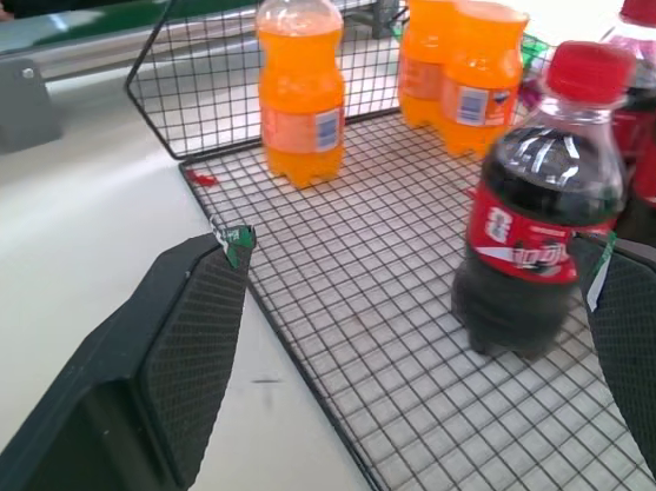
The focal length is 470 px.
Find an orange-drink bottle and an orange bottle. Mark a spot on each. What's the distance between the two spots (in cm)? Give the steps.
Orange-drink bottle: pixel (299, 25), depth ≈ 29.2 cm
Orange bottle: pixel (425, 42), depth ≈ 39.3 cm
Gap in the image plane ≈ 9.6 cm
Depth gap = 39.3 - 29.2 = 10.1 cm
Straight-line distance = √(gap in the image plane² + depth gap²) = √(9.6² + 10.1²) = 13.9 cm
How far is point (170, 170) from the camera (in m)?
0.366
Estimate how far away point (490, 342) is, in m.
0.245
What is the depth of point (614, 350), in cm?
8.3
